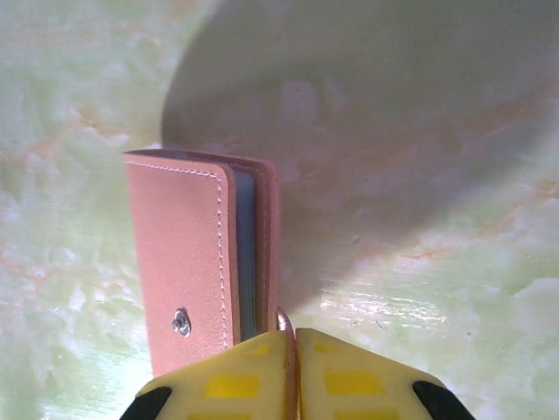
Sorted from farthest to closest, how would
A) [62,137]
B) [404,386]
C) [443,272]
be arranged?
[62,137]
[443,272]
[404,386]

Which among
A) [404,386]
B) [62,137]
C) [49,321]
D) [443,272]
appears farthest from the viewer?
[49,321]

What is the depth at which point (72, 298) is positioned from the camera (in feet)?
0.581

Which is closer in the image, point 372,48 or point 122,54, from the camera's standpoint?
point 372,48

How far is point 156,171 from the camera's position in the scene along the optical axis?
10.6 centimetres

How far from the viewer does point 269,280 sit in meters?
0.110

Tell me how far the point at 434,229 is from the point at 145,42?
13.0 centimetres

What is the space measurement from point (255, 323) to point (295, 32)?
0.320ft

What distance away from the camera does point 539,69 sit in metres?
0.107

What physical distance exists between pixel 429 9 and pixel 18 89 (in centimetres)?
16.9

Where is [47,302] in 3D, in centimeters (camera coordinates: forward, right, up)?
(18.2, -11.9, -4.8)

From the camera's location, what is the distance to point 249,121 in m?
0.133

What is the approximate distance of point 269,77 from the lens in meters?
0.127

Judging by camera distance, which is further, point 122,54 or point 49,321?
point 49,321

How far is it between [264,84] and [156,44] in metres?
0.046

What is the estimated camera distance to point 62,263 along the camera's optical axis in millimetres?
173

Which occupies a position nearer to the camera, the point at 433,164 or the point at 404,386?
the point at 404,386

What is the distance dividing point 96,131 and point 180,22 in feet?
0.192

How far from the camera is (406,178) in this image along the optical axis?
4.90 inches

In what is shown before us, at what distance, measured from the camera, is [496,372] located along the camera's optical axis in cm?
13.3

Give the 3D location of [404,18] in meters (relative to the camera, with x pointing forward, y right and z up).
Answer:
(0.112, 0.040, 0.062)

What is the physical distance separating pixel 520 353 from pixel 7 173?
0.767ft

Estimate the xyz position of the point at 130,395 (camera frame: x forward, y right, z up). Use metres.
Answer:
(0.184, -0.078, -0.097)
